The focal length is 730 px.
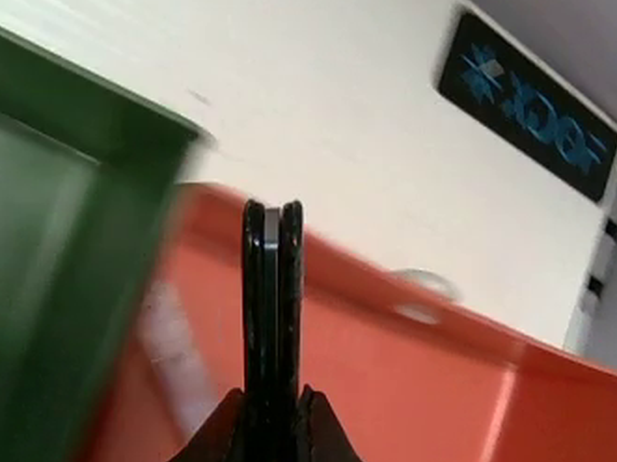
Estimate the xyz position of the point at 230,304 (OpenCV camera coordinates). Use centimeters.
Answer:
(-2.4, 2.3, 22.7)

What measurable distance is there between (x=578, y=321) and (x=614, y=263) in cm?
4.7

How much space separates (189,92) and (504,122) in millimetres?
132

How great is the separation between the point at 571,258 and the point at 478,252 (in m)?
0.057

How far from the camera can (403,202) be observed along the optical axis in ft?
0.868

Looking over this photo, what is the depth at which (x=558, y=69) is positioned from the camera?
310mm

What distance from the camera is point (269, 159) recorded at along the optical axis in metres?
0.234

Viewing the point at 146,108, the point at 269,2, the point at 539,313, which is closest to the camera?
the point at 146,108

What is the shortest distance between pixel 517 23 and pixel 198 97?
0.139 meters

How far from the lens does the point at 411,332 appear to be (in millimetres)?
266

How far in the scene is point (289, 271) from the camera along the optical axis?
0.352 ft

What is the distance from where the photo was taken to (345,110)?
250mm

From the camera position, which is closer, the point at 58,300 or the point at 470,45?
the point at 58,300

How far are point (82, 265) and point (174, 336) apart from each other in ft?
0.127

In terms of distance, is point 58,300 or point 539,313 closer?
point 58,300

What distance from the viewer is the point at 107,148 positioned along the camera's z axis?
0.616ft

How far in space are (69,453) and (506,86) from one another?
0.218 metres

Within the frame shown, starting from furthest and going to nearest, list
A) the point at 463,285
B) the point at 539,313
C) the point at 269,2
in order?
the point at 539,313
the point at 463,285
the point at 269,2

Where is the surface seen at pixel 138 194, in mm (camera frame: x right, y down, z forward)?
(-39, -8, 172)

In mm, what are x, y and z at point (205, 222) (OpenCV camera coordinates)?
(-30, -2, 212)

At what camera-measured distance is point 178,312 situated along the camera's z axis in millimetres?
215

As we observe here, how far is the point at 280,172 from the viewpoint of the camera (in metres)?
0.236

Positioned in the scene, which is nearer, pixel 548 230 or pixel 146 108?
pixel 146 108
